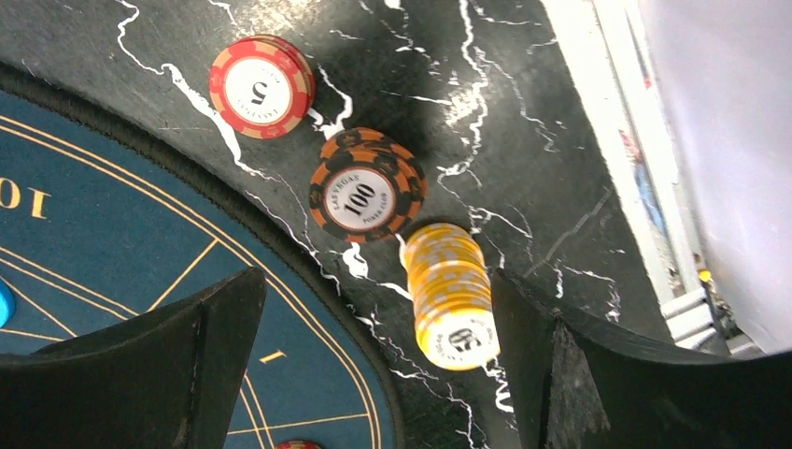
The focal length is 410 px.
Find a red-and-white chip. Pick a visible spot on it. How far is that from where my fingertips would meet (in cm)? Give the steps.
Where the fingertips would meet: at (375, 276), depth ≈ 14.9 cm
Red-and-white chip: at (260, 89), depth ≈ 16.7 cm
Forward = object depth - fingertip depth = 16.7 - 14.9 = 1.8 cm
Right of the fingertips ≈ -4.9 cm
Down from the fingertips ≈ -7.5 cm
Distance = √(forward² + right² + down²) = √(1.8² + (-4.9)² + (-7.5)²) = 9.1 cm
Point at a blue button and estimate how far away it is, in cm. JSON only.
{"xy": [7, 296], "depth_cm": 21.2}
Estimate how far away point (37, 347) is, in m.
0.235
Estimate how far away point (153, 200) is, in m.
0.194
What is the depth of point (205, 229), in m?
0.203
